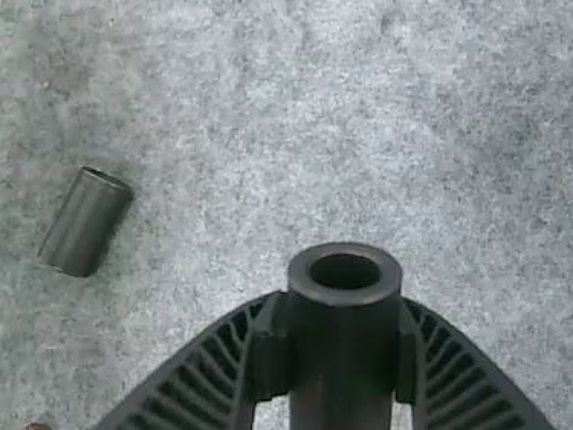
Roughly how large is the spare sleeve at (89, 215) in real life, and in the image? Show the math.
Actual size ~ 3.6 cm
Opposite edges: (62, 271), (109, 176)
Size in the image = sqrt((109 - 62)**2 + (271 - 176)**2) = 106 px
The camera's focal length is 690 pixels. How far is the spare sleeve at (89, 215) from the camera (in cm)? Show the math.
Depth = focal length * actual size / size in the image = 690 * 3.6 / 106 = 23.4 cm
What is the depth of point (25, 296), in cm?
25.0
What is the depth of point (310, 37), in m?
0.23
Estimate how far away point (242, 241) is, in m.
0.23
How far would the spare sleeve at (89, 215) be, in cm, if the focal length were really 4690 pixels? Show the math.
Depth = focal length * actual size / size in the image = 4690 * 3.6 / 106 = 159.3 cm
